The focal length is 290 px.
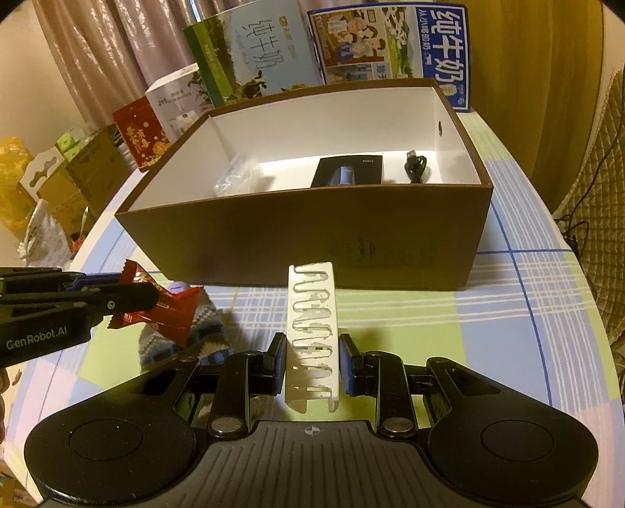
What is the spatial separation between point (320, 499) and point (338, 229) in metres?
0.193

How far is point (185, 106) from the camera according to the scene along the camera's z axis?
0.476 metres

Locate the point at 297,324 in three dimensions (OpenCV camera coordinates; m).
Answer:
(-0.007, 0.027, 0.145)

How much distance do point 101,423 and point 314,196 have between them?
17.8 cm

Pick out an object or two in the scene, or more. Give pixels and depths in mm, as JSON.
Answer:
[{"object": "white slotted rack", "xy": [312, 312], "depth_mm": 148}, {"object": "knitted sock", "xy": [203, 335], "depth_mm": 219}, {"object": "box", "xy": [312, 234], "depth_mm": 225}]

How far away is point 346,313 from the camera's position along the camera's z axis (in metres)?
0.267

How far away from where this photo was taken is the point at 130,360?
28.0cm

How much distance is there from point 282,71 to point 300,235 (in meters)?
0.381

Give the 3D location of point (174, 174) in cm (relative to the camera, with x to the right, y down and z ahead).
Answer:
(-18.2, -12.7, 34.2)

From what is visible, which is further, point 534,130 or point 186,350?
point 534,130

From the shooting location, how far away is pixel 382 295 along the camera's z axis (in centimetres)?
26.9

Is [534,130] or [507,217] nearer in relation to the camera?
[507,217]

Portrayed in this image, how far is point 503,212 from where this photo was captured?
29.4 centimetres

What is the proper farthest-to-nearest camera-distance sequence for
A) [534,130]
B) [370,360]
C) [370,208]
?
1. [534,130]
2. [370,208]
3. [370,360]

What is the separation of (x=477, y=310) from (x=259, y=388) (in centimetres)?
22.0

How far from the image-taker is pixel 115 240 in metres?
0.445

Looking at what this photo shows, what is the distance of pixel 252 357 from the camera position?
9.5 cm

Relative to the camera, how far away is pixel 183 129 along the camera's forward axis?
0.519 m
